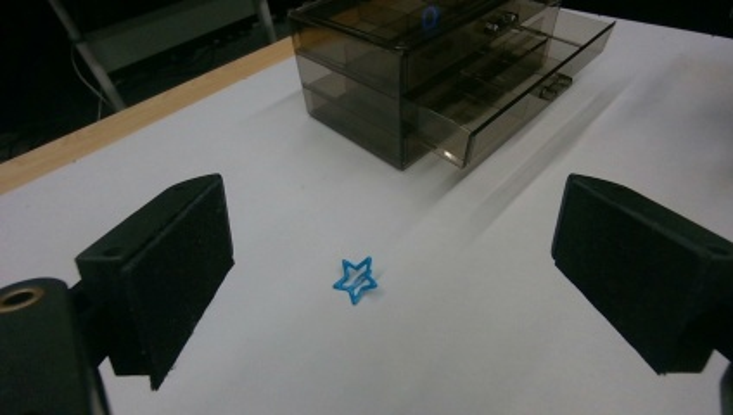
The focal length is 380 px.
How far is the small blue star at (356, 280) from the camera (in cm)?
25.6
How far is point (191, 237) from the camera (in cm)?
7.6
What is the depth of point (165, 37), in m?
1.618
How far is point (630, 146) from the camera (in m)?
0.323
